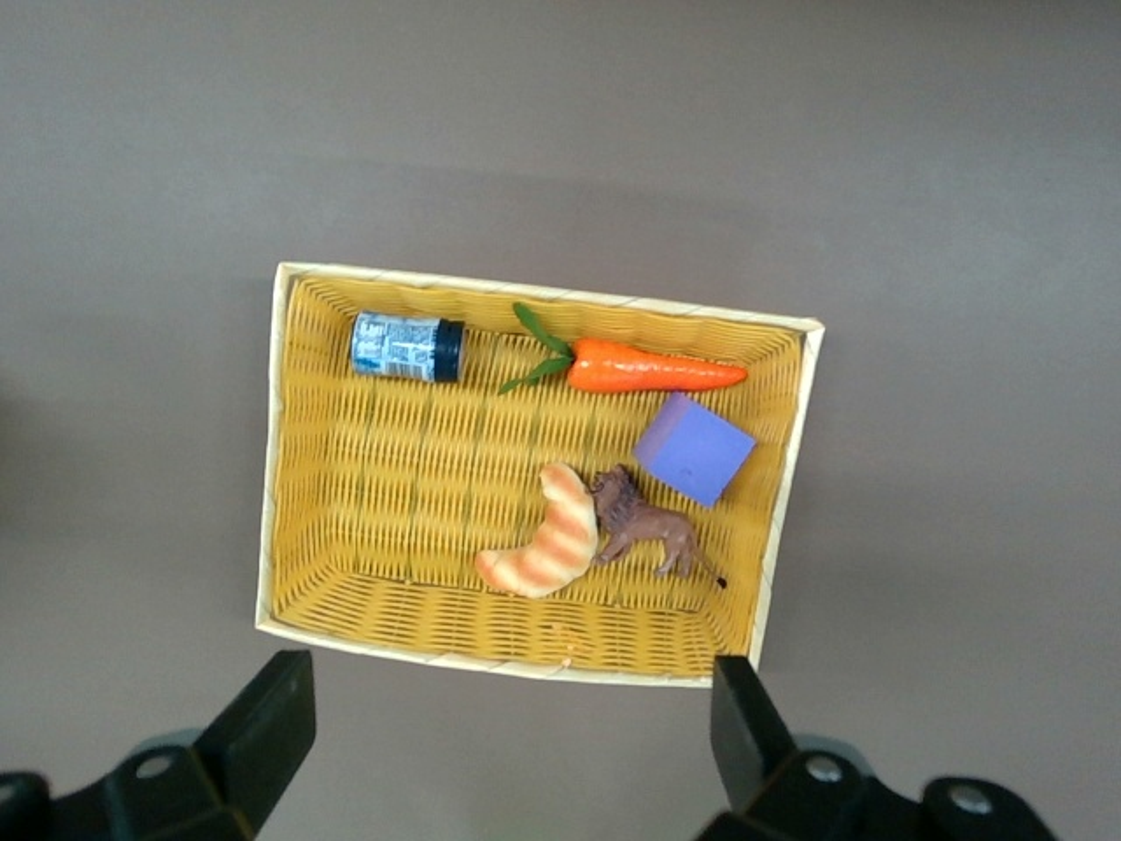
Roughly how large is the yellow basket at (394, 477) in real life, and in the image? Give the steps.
Real size ≈ 38.2 cm
Opposite edges: (268, 450), (783, 510)
Size in pixels = sqrt((783 - 268)^2 + (510 - 450)^2) = 518 px
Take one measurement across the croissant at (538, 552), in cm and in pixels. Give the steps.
Real size ≈ 10.3 cm
Opposite edges: (509, 591), (586, 490)
Size in pixels = sqrt((586 - 509)^2 + (591 - 490)^2) = 127 px
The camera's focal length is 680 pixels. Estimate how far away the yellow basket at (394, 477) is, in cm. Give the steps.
Depth = focal length * real size / size in pixels = 680 * 38.2 / 518 = 50.1 cm
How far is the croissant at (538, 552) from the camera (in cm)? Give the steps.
Depth = focal length * real size / size in pixels = 680 * 10.3 / 127 = 55.1 cm
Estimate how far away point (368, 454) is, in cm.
55.3
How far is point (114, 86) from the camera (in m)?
0.506
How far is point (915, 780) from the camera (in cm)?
60.9
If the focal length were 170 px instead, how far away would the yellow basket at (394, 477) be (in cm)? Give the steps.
Depth = focal length * real size / size in pixels = 170 * 38.2 / 518 = 12.5 cm
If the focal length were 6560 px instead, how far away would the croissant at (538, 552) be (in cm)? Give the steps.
Depth = focal length * real size / size in pixels = 6560 * 10.3 / 127 = 532.0 cm
